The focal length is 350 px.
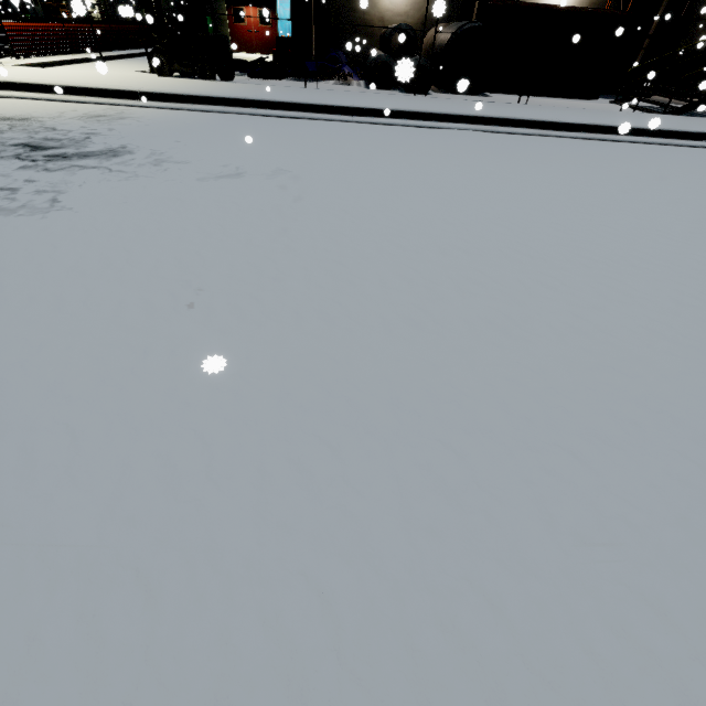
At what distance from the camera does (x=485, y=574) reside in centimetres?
141

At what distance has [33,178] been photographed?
14.3 ft

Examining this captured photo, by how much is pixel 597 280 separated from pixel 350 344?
252 cm

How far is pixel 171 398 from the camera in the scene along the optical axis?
198 centimetres

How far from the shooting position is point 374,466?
1.74m

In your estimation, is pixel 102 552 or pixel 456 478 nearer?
pixel 102 552

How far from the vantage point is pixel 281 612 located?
1.28 meters

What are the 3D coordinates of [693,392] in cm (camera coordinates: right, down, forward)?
(217, 25, 225)

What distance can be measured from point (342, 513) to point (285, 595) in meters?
0.37

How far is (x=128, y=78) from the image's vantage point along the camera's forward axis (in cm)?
955

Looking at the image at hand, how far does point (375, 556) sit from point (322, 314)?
5.44 feet

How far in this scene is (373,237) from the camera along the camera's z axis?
3.67m

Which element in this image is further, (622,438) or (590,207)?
(590,207)

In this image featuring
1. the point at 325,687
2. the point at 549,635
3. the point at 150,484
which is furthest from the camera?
the point at 150,484

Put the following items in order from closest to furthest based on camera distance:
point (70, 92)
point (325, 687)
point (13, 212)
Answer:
point (325, 687) < point (13, 212) < point (70, 92)

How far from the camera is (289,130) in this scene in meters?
7.21

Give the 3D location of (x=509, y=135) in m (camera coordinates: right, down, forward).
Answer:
(3.66, -5.11, 8.28)

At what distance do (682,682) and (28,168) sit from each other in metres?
7.31

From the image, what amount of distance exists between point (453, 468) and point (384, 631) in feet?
2.50

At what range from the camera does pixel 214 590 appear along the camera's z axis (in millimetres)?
1325

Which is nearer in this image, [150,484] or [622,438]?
[150,484]

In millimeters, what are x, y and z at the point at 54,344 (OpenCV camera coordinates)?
(-1876, -52, 2219)

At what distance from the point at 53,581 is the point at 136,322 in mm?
1597
